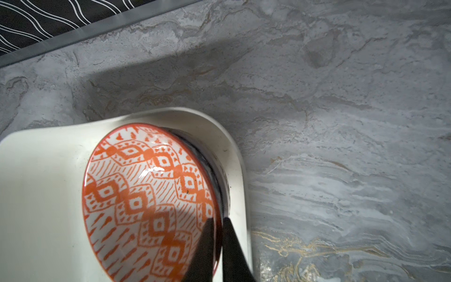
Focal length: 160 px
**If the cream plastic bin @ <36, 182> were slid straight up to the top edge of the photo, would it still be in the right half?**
no

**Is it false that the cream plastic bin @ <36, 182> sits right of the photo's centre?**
yes

